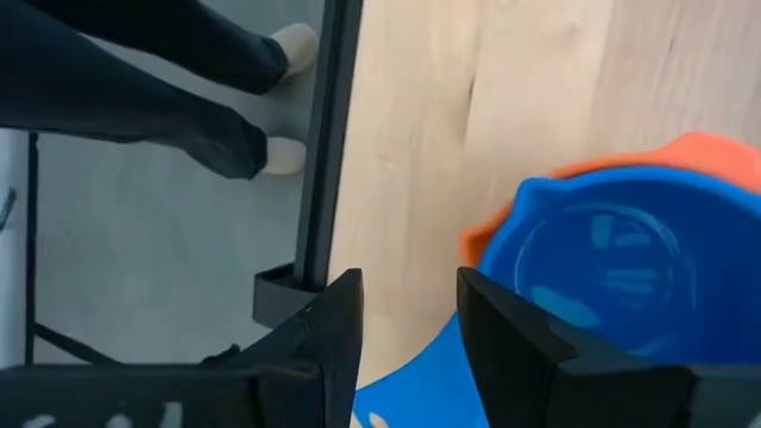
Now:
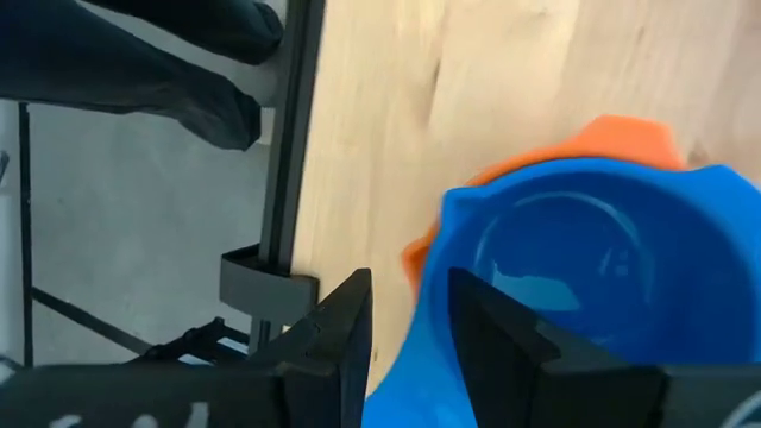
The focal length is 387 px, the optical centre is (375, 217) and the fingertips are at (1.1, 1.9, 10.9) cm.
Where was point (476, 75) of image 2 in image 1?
[510, 90]
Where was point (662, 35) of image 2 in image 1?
[693, 45]
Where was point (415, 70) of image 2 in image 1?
[450, 87]
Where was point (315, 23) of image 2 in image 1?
[352, 28]
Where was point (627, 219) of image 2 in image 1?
[671, 234]
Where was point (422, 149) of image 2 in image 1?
[459, 163]
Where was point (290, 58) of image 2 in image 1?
[327, 61]
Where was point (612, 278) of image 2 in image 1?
[650, 293]
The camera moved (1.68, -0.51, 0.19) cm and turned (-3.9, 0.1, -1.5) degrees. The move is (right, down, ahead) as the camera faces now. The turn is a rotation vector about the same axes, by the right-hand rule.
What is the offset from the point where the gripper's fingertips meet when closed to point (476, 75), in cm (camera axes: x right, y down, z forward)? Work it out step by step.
In image 1: (510, 90)
Lens distortion: small
Corrected for the turn = (510, 90) rotated by (3.9, -0.1, 1.5) degrees = (516, 64)
Disparity in x = 516 - 476 = 40 px
Pixels from centre = 516 - 375 = 141 px
Depth = (focal length * move right - pixels from centre * move ahead) / disparity = (387 * 1.68 - 141 * 0.19) / 40 = (650.16 - 26.79) / 40 = 623.37 / 40 = 15.6 cm
Right of the camera = (x - centre x) * depth / focal length = (476 - 375) * 15.6 / 387 = 4.1 cm
Down from the camera = (y - centre y) * depth / focal length = (75 - 217) * 15.6 / 387 = -5.7 cm
From the fingertips = (right, down, depth) - fingertips = (4.1, -5.7, 15.6) - (1.1, 1.9, 10.9) = (3.0, -7.6, 4.7) cm
Is that point where the fingertips would close? no
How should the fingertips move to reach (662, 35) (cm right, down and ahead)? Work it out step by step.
In image 1: (693, 45)
Lens distortion: small
Corrected for the turn = (693, 45) rotated by (3.9, -0.1, 1.5) degrees = (707, 21)
Disparity in x = 707 - 662 = 45 px
Pixels from centre = 707 - 375 = 332 px
Depth = (focal length * move right - pixels from centre * move ahead) / disparity = (387 * 1.68 - 332 * 0.19) / 45 = (650.16 - 63.08) / 45 = 587.08 / 45 = 13.0 cm
Right of the camera ~ 9.8 cm
Down from the camera ~ -6.2 cm
From the fingertips = (right, down, depth) - fingertips = (9.8, -6.2, 13.0) - (1.1, 1.9, 10.9) = (8.7, -8.1, 2.1) cm
Is that point where the fingertips would close? no
